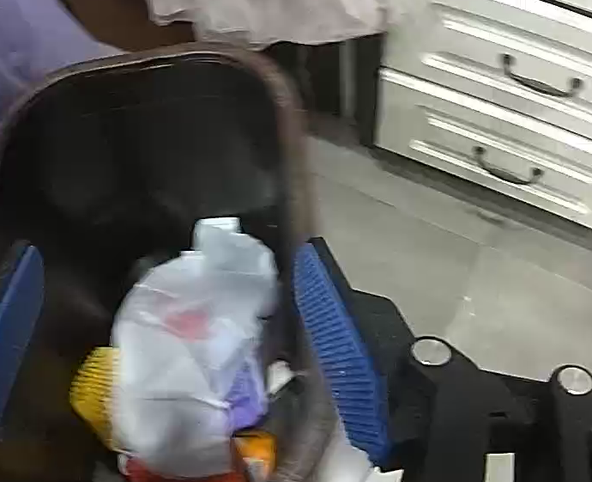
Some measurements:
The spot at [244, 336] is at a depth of 426 mm.
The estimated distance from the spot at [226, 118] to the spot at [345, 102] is 589 mm.
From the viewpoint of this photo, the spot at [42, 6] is 396 mm away.
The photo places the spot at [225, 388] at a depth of 391 mm.
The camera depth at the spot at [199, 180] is 449 mm.
